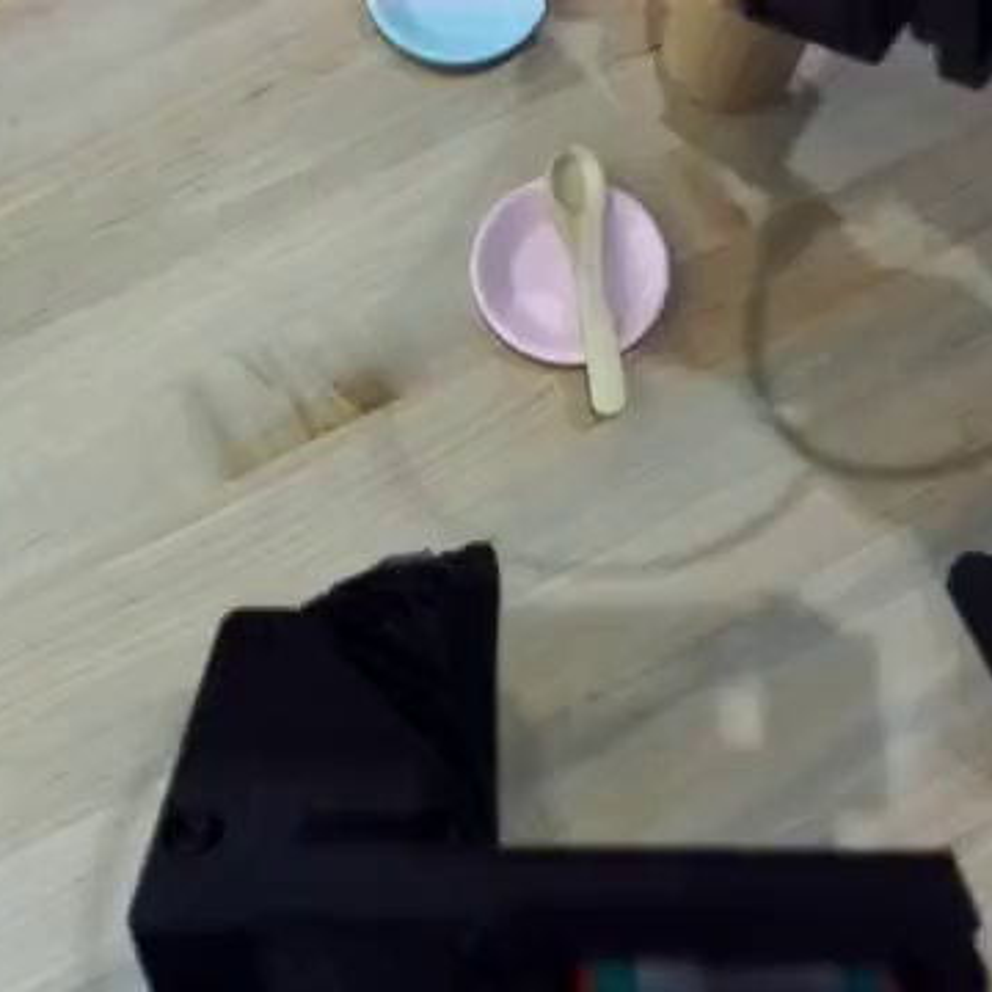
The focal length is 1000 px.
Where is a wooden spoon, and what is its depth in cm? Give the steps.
Pixel: (585, 274)
Opposite edges: (569, 144), (622, 409)
Apparent size = sqrt((622 - 569)^2 + (409 - 144)^2) = 270 px
Real size: about 11.1 cm
Distance from the camera = focal length * real size / apparent size = 1000 * 11.1 / 270 = 41.1 cm
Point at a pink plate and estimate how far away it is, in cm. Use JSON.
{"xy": [524, 287], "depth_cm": 40.6}
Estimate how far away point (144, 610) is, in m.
0.385
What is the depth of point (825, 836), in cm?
37.7
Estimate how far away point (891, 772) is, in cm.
38.2
